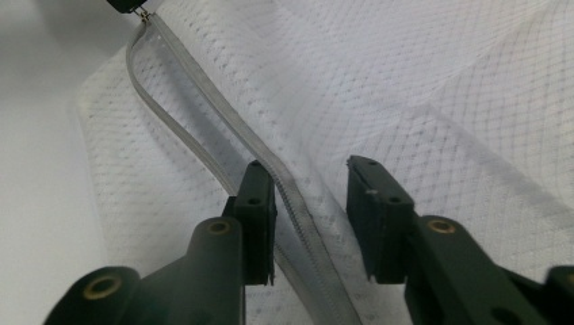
What's the depth to the grey zipper tape seen at column 293, row 190? A rough figure will do. Reply in plain English.
=> I'd say 9 cm.
Depth of the surface at column 79, row 62 from the viewer? A rough figure will do. Reply in plain English.
=> About 21 cm.
Camera distance of the surface at column 485, row 165? A rough figure will do. Reply in plain English.
=> About 14 cm.
How far does the camera sit from the surface at column 343, row 259? A rough figure will do. Reply in plain English.
=> I'd say 9 cm.
Checking: how far is the surface at column 343, row 259 from the surface at column 485, row 165? A rough figure will do. Reply in plain English.
=> ~9 cm
Camera distance of the surface at column 106, row 83? A rough figure will do. Reply in plain English.
=> Roughly 19 cm.
